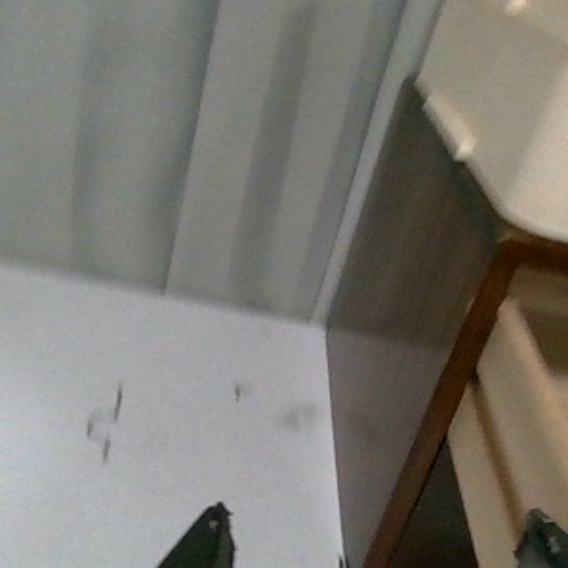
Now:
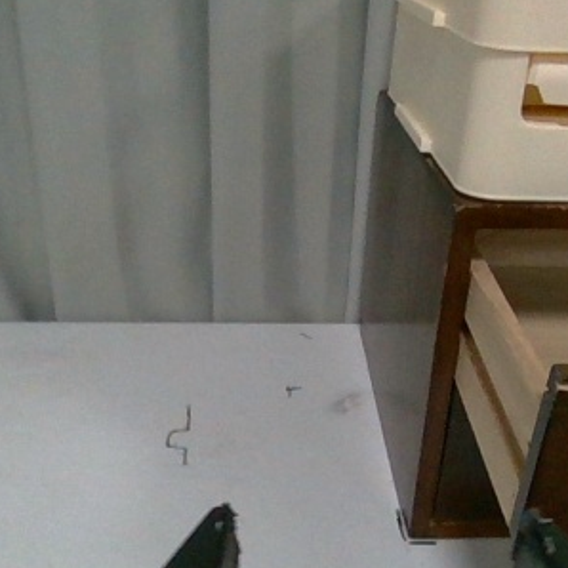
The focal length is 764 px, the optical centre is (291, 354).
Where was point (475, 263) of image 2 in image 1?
[506, 306]
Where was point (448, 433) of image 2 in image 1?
[425, 487]
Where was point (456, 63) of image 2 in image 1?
[532, 62]
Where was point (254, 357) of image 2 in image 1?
[204, 343]
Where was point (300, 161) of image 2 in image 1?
[299, 135]
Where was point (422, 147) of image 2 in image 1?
[456, 153]
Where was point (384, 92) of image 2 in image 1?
[412, 78]
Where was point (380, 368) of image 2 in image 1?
[344, 387]
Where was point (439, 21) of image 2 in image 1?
[515, 8]
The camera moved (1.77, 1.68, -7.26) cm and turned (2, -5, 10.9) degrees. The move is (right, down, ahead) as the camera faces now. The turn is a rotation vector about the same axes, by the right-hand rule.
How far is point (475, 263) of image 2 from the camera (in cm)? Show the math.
In image 1: (506, 306)
Lens distortion: small
Without the rotation = (506, 306) rotated by (-2, 5, -10.9) degrees = (568, 284)
Disparity in x = 568 − 475 = 93 px
Pixels from centre = 568 − 291 = 277 px
Depth = (focal length × move right − pixels from centre × move ahead) ÷ disparity = (764 × 1.77 − 277 × (-7.26)) ÷ 93 = (1352.28 − (-2011.02)) ÷ 93 = 3363.3 ÷ 93 = 36.2 cm
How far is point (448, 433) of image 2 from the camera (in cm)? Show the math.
In image 1: (425, 487)
Lens distortion: small
Without the rotation = (425, 487) rotated by (-2, 5, -10.9) degrees = (522, 483)
Disparity in x = 522 − 448 = 74 px
Pixels from centre = 522 − 291 = 231 px
Depth = (focal length × move right − pixels from centre × move ahead) ÷ disparity = (764 × 1.77 − 231 × (-7.26)) ÷ 74 = (1352.28 − (-1677.06)) ÷ 74 = 3029.34 ÷ 74 = 40.9 cm
